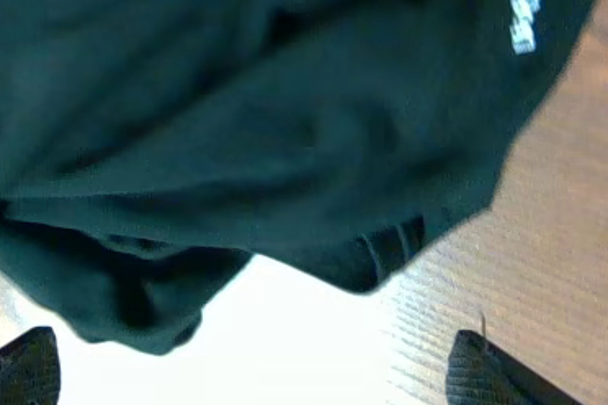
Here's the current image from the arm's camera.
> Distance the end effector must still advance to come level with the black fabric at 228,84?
10.7 centimeters
